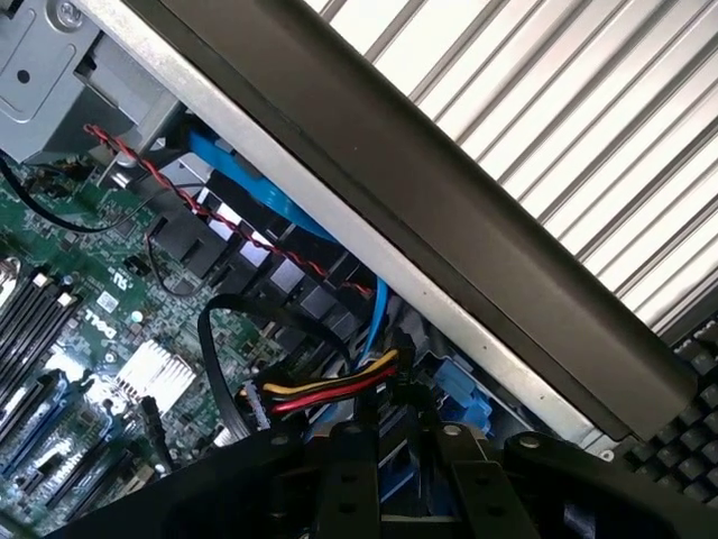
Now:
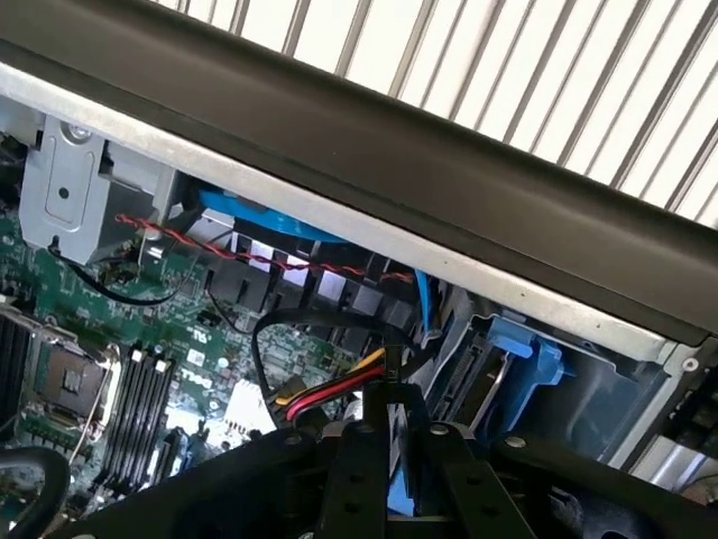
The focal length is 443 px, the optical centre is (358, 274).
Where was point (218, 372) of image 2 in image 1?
[127, 324]
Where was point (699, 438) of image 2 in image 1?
hidden
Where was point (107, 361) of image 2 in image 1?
[1, 274]
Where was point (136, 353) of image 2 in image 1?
[40, 276]
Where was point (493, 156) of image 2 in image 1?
[502, 208]
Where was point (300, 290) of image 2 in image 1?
[253, 269]
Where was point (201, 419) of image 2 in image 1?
[89, 368]
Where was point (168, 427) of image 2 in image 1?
[48, 367]
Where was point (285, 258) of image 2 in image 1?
[250, 233]
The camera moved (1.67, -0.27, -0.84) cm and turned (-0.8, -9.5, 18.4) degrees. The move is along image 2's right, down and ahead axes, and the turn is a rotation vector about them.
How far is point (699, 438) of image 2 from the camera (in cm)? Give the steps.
In image 1: hidden, so can't triangulate
Depth: about 29.4 cm
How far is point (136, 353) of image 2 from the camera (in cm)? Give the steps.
In image 1: (40, 276)
Lens distortion: small
Without the rotation = (40, 276) rotated by (0.8, 9.5, -18.4) degrees = (153, 350)
Parallax in x = 153 - 136 = 17 px
Pixels from centre = 153 - 358 = -205 px
Depth = (focal length * move right - pixels from centre * move ahead) / parallax = (443 * 1.67 - (-205) * (-0.84)) / 17 = (739.81 - 172.2) / 17 = 567.61 / 17 = 33.4 cm
